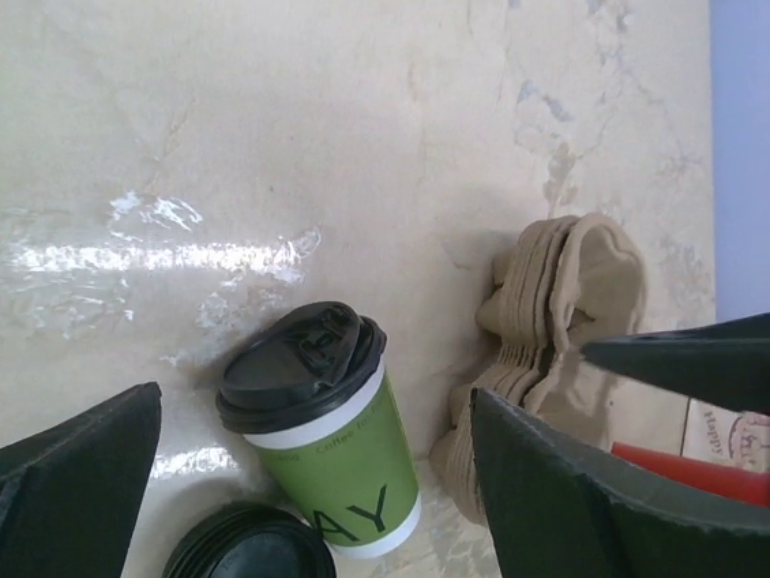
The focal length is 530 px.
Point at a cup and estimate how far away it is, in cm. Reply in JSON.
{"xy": [308, 396], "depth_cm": 23.0}
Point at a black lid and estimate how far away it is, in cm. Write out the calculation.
Pixel: (311, 361)
Endpoints: (225, 423), (370, 319)
Apparent size = sqrt((370 - 225)^2 + (423 - 319)^2) = 178 px
Physical size ≈ 8.7 cm
Distance = focal length * physical size / apparent size = 530 * 8.7 / 178 = 25.9 cm
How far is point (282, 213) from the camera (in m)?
0.311
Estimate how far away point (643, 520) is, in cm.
6.6
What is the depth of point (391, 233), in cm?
35.4
